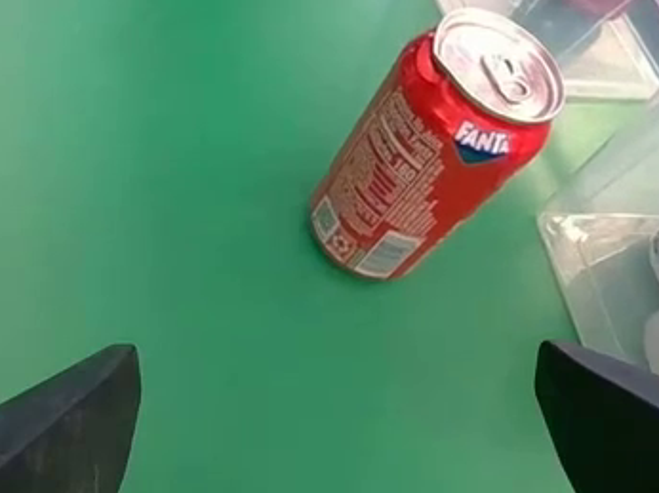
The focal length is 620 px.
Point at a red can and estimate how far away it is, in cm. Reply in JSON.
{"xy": [454, 128], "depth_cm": 22.0}
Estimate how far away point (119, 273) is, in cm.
27.2
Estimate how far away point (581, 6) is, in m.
0.372
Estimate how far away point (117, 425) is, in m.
0.095
